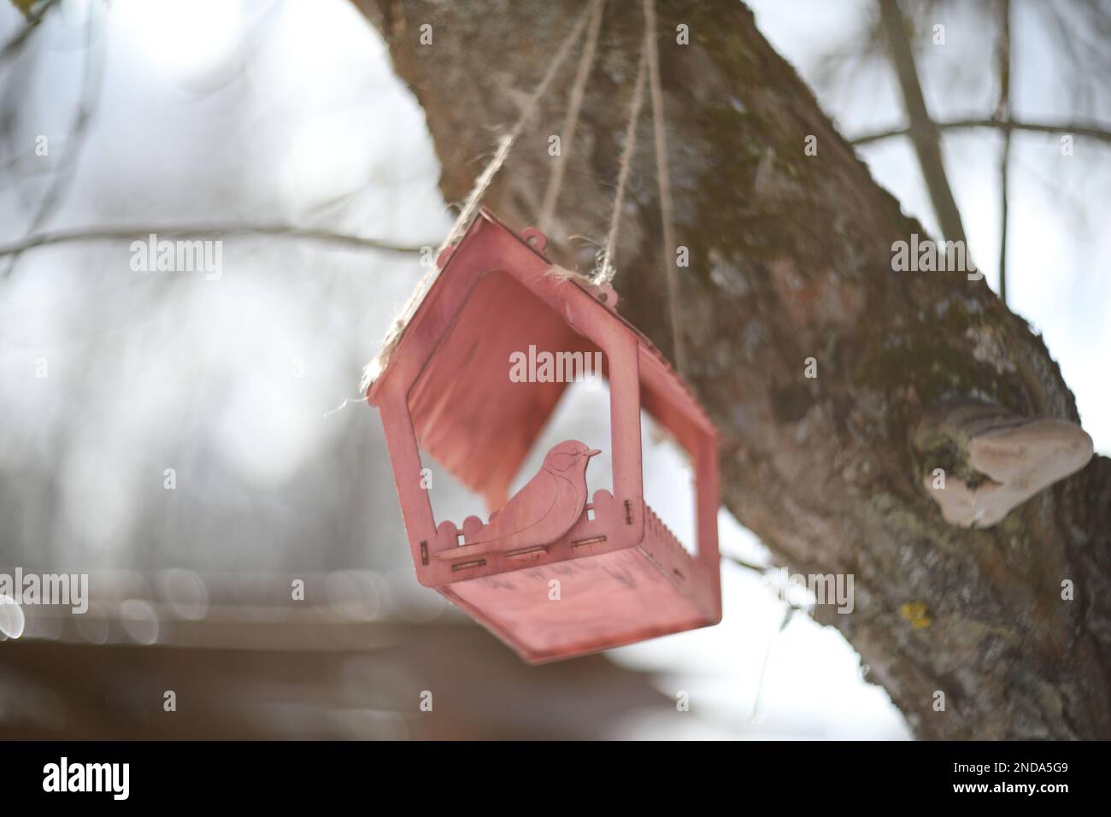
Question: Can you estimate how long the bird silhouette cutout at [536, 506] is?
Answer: approximately 9.6cm

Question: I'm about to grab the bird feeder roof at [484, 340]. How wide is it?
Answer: approximately 18.0cm

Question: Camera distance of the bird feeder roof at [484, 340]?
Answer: approximately 90.0cm

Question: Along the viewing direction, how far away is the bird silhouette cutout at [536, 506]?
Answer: approximately 72.2cm

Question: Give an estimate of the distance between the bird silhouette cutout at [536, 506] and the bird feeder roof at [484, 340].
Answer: approximately 20.3cm

